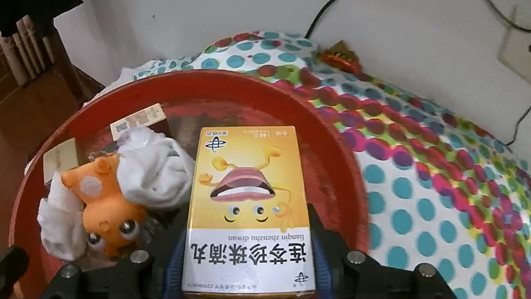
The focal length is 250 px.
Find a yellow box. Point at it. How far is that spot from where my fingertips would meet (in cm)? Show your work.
Where the fingertips would meet: pixel (249, 210), depth: about 12.9 cm
Yellow box: pixel (248, 237), depth: about 9.4 cm
Ahead = object depth - fingertip depth = 9.4 - 12.9 = -3.5 cm
Right of the fingertips: about -0.1 cm
Down from the fingertips: about 0.2 cm
Distance = sqrt(ahead^2 + right^2 + down^2) = sqrt((-3.5)^2 + (-0.1)^2 + 0.2^2) = 3.5 cm
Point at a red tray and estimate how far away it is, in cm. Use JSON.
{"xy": [196, 100], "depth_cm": 30.5}
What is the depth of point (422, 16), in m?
0.239
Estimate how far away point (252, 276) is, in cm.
8.4
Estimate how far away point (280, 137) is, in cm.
12.8
